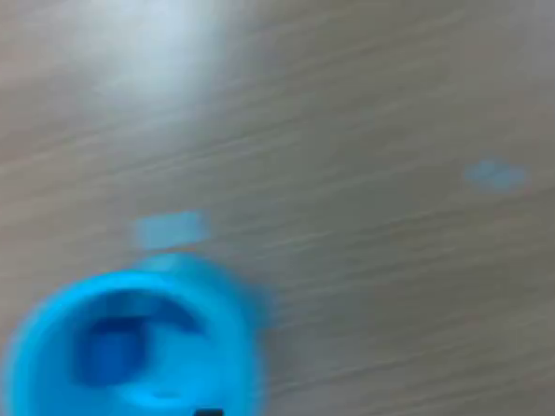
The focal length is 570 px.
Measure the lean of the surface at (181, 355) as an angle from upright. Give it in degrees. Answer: 88°
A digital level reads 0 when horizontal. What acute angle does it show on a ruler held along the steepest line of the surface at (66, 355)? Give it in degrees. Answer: 82°
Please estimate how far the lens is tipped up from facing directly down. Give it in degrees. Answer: 10°
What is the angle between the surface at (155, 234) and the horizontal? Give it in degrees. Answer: 0°
